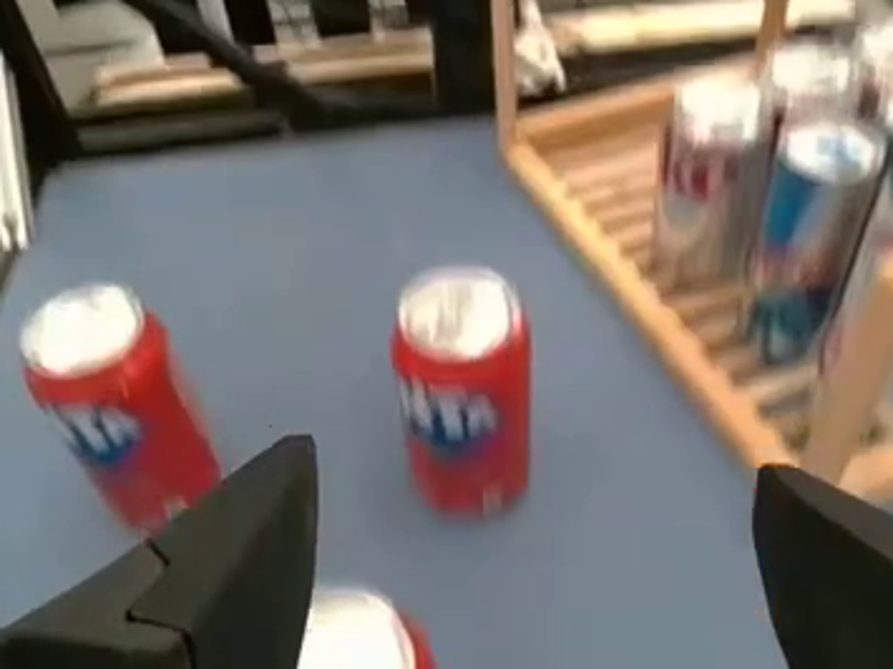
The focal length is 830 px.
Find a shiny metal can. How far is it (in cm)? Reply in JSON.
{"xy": [833, 152], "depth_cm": 40.7}
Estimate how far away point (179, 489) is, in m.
0.416
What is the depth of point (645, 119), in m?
0.673
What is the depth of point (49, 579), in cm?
41.6
